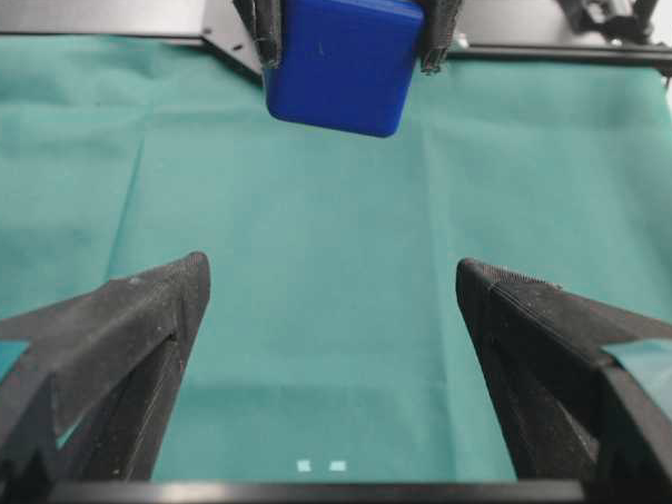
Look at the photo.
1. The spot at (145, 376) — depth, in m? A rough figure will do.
The camera is 0.14 m from the spot at (145, 376).
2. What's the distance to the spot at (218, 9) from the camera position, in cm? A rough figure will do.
I'd estimate 67 cm.
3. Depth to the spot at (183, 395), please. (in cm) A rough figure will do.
Roughly 46 cm from the viewpoint.
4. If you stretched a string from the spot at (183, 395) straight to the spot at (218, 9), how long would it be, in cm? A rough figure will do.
I'd say 39 cm.
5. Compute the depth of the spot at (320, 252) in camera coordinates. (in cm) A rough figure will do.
The camera is 53 cm from the spot at (320, 252).
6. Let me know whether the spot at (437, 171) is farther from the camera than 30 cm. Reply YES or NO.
YES
